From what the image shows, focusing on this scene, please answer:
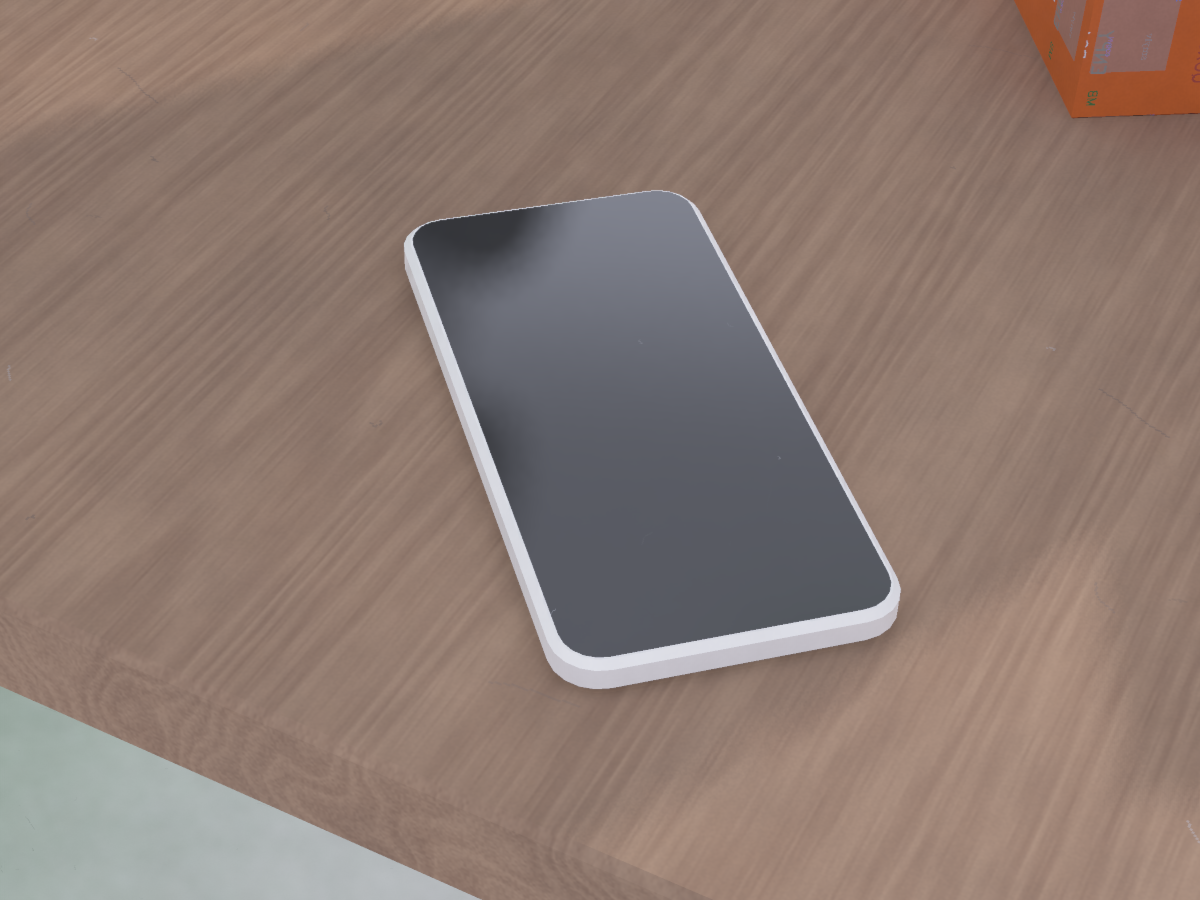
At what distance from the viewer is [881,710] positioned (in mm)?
427

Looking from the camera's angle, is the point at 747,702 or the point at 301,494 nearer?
the point at 747,702

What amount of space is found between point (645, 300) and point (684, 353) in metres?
0.02

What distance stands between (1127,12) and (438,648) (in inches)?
9.99

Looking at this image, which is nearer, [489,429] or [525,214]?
[489,429]

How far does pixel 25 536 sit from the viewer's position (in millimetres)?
455

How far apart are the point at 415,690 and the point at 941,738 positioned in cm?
9.9

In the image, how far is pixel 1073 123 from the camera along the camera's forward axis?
0.58m

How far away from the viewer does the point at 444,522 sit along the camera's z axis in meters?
0.46

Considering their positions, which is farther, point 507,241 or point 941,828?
point 507,241

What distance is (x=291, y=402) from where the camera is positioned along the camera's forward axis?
48.9cm

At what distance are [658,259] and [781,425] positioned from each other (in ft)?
0.20

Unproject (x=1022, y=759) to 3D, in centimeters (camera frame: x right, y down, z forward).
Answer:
(7.8, 5.7, 41.9)

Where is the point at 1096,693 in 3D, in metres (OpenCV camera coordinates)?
(0.095, 0.047, 0.432)

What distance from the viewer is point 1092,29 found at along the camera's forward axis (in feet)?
1.85

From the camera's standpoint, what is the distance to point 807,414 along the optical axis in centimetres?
48.0

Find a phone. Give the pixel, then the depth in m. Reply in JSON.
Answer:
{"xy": [642, 442], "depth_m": 0.470}

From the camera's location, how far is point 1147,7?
0.56m
